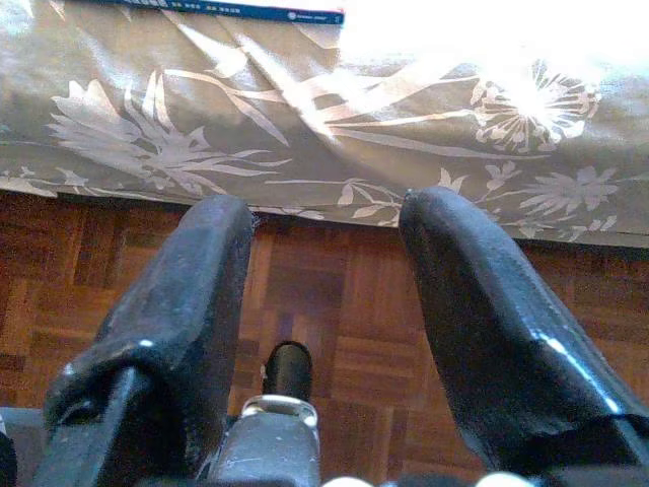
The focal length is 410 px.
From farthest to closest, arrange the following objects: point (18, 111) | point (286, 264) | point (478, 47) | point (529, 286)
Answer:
point (286, 264) > point (18, 111) > point (478, 47) > point (529, 286)

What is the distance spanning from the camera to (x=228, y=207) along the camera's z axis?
0.279 feet

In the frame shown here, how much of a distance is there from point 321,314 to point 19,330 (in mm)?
518

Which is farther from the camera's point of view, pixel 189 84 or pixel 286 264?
pixel 286 264

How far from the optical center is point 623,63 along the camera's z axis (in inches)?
11.39

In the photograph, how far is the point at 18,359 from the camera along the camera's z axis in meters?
0.691

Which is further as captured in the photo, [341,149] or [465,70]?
[341,149]

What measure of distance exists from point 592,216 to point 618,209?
0.027 m

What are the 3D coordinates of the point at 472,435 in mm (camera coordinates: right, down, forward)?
(26, 35, 71)

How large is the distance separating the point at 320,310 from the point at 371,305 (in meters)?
0.087

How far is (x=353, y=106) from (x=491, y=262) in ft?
0.888

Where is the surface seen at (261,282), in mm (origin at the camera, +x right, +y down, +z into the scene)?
(-105, 75, 701)

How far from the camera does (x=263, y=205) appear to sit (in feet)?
1.739

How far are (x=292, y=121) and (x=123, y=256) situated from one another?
1.683ft

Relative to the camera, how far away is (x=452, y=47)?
11.43 inches

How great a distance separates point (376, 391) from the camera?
0.682 metres

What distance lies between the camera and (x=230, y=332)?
0.249ft

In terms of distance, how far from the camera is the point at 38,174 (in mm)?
491

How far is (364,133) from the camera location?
33.5cm

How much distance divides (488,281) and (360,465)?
709mm

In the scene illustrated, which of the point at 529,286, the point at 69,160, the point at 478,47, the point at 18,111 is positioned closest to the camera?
the point at 529,286

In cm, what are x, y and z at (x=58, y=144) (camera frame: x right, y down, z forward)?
(-26.2, -9.3, 40.4)

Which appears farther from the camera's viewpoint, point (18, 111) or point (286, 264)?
point (286, 264)
